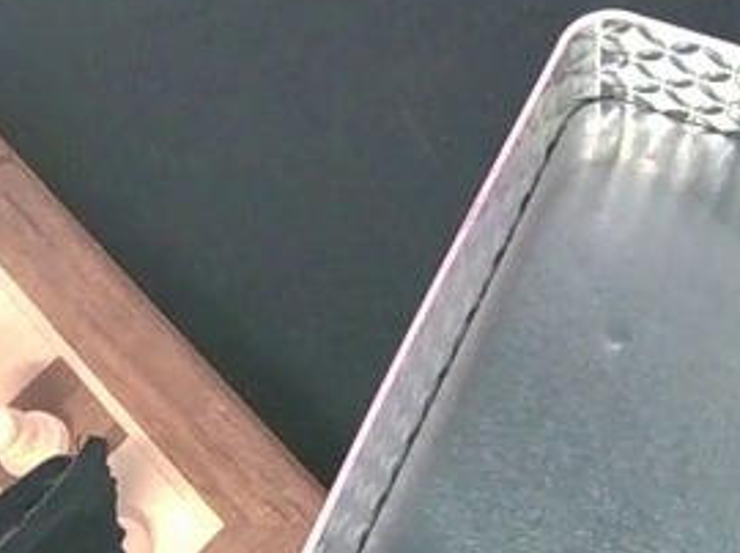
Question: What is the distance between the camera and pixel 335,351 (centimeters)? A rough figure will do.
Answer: 29

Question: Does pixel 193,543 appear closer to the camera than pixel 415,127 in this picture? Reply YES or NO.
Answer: YES.

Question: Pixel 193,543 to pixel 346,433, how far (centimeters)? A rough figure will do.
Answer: 5

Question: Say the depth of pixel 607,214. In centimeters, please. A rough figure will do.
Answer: 29

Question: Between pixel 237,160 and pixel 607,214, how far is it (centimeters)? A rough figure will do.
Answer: 11

